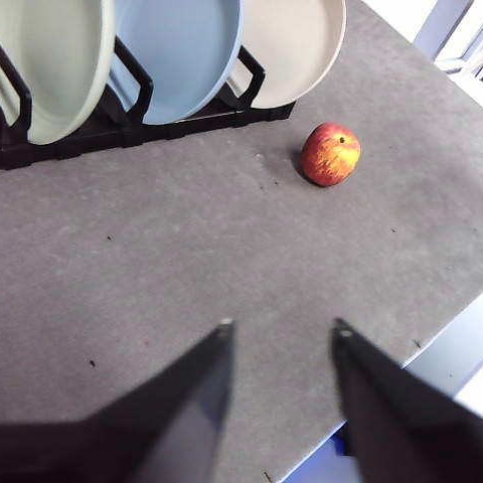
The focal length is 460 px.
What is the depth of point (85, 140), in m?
0.467
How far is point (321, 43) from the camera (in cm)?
57.4
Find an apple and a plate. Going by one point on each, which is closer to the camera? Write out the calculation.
Apple: pixel (331, 150), depth: about 54.2 cm
Plate: pixel (58, 42), depth: about 41.7 cm
Compare the depths: 41.7 < 54.2
Closer to the camera: plate
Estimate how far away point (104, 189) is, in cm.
46.1
